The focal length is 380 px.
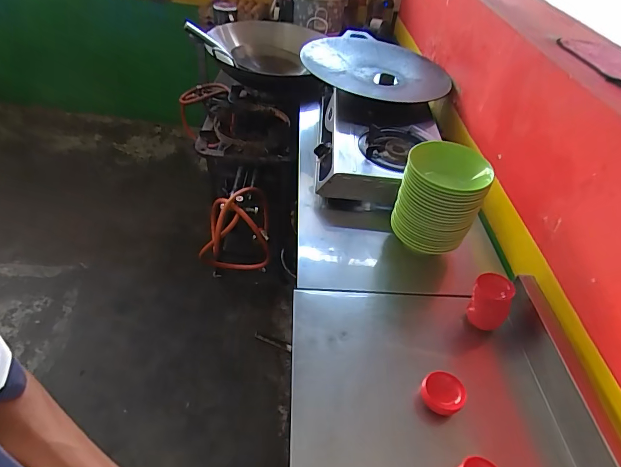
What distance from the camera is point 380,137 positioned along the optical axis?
1163mm

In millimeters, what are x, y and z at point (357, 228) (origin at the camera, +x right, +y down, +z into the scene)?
(125, -14, 1009)

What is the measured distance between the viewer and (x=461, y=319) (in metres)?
0.867

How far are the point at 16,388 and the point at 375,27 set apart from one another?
2.375m

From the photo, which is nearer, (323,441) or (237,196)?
(323,441)

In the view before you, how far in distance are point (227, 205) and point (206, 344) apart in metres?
0.743

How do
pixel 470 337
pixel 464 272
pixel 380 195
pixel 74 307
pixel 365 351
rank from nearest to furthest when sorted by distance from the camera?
pixel 365 351, pixel 470 337, pixel 380 195, pixel 464 272, pixel 74 307

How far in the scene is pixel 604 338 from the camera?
65.6 centimetres

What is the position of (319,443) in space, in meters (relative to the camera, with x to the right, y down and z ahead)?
(0.016, 0.371, 0.674)

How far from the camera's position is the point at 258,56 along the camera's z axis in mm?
1874

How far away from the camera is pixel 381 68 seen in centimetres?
149.6

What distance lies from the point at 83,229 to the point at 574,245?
215.5 cm

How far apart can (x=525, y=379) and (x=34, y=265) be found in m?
2.113

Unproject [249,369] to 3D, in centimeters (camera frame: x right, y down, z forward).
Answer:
(-26.1, 57.7, 162.0)

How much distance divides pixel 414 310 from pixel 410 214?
0.219m

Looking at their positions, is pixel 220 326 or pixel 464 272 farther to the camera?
pixel 220 326

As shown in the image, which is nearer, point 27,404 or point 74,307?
point 27,404

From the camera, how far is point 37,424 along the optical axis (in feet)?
1.125

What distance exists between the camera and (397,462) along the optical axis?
25.91 inches

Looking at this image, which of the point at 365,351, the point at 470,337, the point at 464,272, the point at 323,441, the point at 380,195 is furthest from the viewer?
the point at 464,272

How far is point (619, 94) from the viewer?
73.1cm

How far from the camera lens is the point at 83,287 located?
1823 millimetres

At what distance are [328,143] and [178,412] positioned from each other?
120.1 centimetres
